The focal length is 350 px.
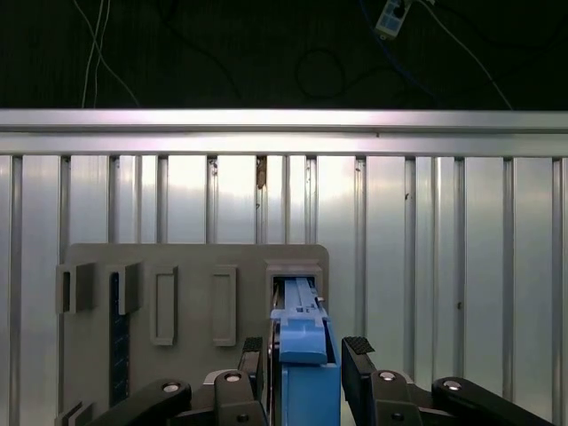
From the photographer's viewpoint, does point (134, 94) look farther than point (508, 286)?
Yes

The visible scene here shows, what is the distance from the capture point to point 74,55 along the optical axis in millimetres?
1131

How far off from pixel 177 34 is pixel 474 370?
120.8cm

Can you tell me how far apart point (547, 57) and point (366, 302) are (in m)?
1.283

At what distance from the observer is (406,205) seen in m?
0.287

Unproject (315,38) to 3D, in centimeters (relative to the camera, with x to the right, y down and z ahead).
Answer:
(10.7, -56.9, 111.8)

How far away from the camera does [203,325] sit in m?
0.273

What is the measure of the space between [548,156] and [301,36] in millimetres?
1000

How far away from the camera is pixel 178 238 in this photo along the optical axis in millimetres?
284

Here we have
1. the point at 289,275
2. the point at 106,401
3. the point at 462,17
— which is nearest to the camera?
the point at 289,275

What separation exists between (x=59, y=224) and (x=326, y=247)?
0.712 ft

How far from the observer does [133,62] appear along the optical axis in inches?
44.32

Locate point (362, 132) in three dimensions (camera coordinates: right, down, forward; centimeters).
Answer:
(6.6, -6.9, 28.7)

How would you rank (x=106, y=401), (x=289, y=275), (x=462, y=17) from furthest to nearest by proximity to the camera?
(x=462, y=17) → (x=106, y=401) → (x=289, y=275)

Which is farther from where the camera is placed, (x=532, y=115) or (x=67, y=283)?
(x=532, y=115)

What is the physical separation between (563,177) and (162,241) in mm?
329

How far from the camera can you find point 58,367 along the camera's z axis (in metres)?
0.280

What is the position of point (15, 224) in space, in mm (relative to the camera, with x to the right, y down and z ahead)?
(-218, 6, 285)

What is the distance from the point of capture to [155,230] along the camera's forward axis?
284 millimetres

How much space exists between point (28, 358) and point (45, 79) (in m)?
1.164

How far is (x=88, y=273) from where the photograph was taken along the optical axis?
0.880 ft

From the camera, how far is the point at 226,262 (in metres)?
0.275

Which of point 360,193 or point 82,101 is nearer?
point 360,193
